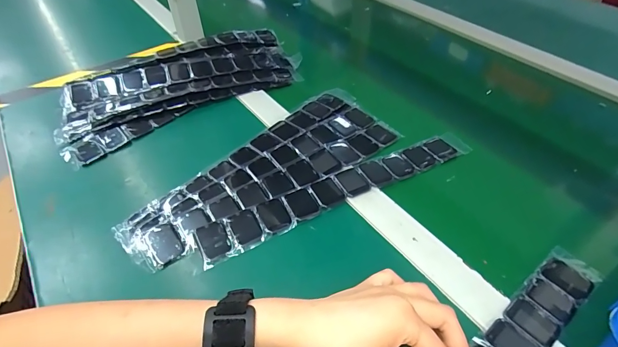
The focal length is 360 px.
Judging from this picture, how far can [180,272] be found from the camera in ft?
1.121

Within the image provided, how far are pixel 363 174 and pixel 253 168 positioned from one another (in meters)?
0.130

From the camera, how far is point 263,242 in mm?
361

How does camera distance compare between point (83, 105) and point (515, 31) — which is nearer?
point (83, 105)

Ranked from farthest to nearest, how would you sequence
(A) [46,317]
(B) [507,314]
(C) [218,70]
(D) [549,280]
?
(C) [218,70], (D) [549,280], (B) [507,314], (A) [46,317]

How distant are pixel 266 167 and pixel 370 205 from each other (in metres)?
0.129

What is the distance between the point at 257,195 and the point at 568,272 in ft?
1.028

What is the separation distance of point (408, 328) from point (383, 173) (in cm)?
21.0

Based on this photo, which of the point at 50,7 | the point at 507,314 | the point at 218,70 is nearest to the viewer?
the point at 507,314

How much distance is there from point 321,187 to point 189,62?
0.314 meters

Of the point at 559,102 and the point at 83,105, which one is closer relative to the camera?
the point at 83,105

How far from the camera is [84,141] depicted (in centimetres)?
46.8

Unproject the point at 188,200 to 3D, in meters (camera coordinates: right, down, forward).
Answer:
(-0.130, 0.029, 0.384)

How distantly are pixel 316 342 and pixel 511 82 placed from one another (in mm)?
1634

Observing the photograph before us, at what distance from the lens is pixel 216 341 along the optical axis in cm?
23.9

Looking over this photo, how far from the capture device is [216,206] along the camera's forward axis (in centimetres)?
38.3

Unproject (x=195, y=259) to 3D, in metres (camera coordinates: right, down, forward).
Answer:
(-0.111, 0.085, 0.349)

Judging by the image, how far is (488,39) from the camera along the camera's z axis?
26.93 inches

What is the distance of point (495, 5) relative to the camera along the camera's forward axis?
3.154ft

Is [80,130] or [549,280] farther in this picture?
[80,130]

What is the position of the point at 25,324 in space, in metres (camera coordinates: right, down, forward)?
(-0.196, 0.104, 0.245)

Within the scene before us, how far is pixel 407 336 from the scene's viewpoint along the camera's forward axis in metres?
0.246

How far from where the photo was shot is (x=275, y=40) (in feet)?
2.026
